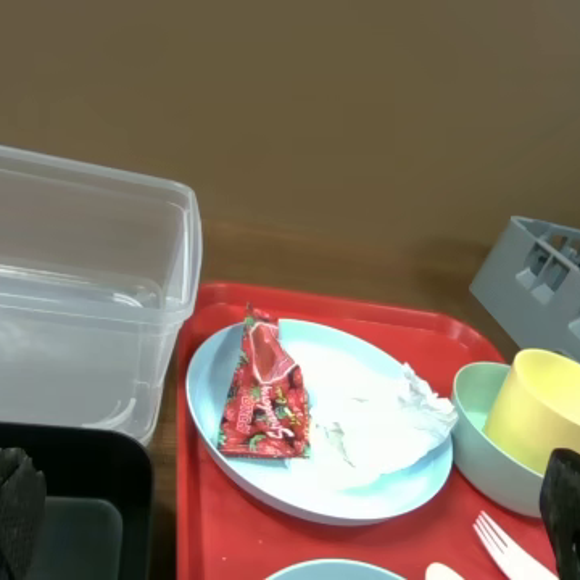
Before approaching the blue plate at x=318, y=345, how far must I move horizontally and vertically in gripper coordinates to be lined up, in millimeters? Right by 21 mm, down by 158 mm.
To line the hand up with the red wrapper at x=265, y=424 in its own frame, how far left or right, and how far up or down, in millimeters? Left by 17 mm, down by 151 mm.
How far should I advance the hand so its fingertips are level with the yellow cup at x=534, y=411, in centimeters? Roughly 17.8 cm.
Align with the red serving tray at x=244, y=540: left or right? Left.
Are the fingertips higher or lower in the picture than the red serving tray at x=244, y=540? Higher.
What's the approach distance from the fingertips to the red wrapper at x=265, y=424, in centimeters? Roughly 19.2 cm.
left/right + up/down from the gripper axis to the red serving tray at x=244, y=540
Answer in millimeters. Left by 25 mm, down by 165 mm.
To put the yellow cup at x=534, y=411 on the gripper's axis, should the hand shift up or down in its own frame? Down.
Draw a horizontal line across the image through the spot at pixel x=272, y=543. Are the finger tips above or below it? Above.
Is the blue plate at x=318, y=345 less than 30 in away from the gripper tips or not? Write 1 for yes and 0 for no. 1
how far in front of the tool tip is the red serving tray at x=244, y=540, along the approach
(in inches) Roughly 4.6 in.
